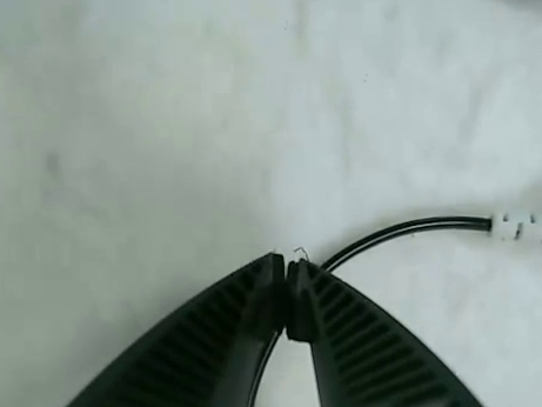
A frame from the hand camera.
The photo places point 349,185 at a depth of 15.4 centimeters.
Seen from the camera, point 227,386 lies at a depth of 9.6 centimeters.
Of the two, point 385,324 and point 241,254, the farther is point 241,254.
